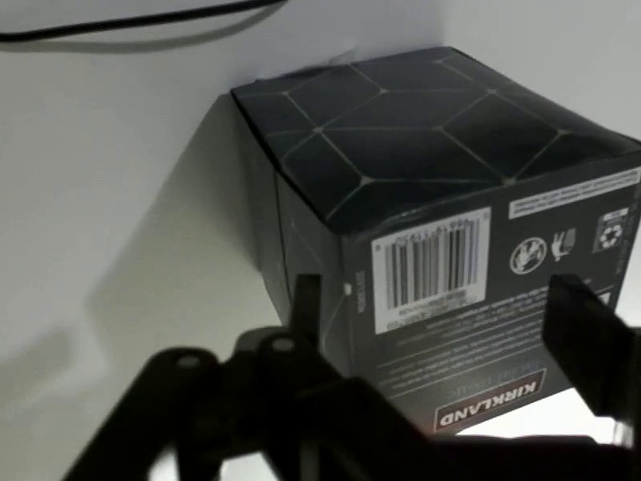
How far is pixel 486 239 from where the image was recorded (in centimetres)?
18.4

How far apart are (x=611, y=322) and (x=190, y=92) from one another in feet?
0.65

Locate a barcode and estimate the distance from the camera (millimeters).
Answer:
(431, 267), 181 millimeters

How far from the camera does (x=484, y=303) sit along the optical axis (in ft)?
0.66

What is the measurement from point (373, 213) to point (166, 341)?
0.19 metres

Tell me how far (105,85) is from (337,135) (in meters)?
0.11

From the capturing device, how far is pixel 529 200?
18.2 centimetres

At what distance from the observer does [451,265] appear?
0.18 meters

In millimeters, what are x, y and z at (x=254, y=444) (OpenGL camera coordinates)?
(-13, -42, -119)

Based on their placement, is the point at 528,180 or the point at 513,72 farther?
the point at 513,72

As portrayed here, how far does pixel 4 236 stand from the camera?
265mm

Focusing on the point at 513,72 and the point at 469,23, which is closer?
the point at 469,23

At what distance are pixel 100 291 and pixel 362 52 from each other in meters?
0.17

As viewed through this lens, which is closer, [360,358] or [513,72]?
[360,358]

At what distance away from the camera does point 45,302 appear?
0.29 metres

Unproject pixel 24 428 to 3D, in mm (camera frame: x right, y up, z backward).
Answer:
(-161, -102, -318)

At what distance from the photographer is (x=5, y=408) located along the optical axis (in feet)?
1.01

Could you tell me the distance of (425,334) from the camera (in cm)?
19.6

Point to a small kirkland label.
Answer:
(490, 402)

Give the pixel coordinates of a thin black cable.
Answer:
(2, 36)
